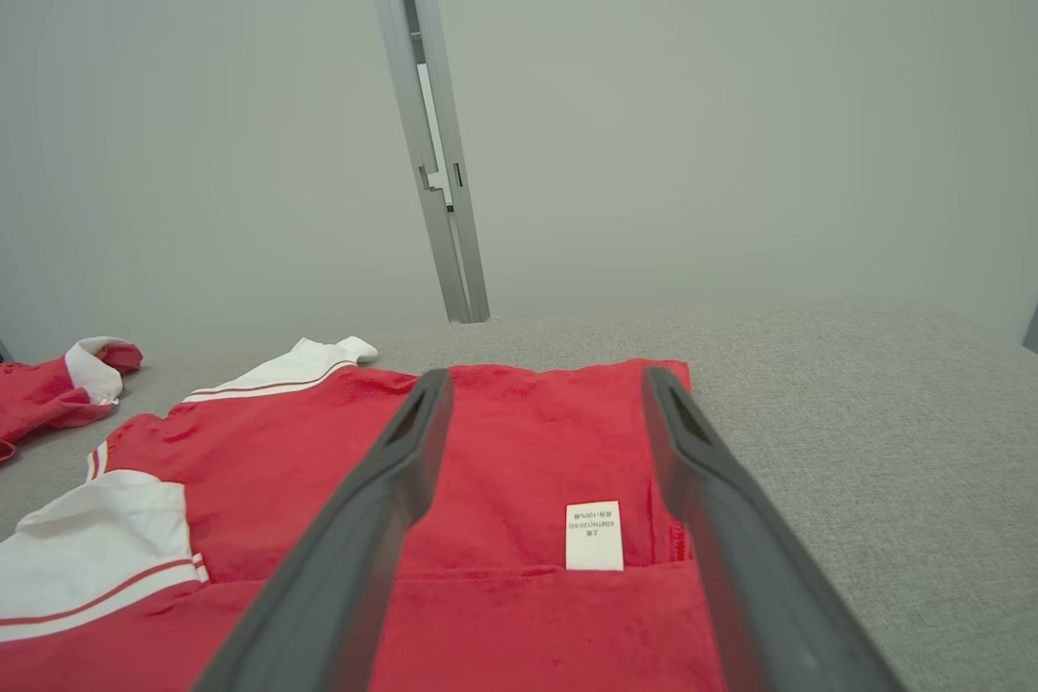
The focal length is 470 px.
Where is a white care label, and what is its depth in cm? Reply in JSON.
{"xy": [595, 534], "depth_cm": 22.2}
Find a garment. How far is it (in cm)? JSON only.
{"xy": [11, 397], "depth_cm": 39.7}
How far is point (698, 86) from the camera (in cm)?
64.6
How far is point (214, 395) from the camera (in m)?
0.393
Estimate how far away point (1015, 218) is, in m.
0.686
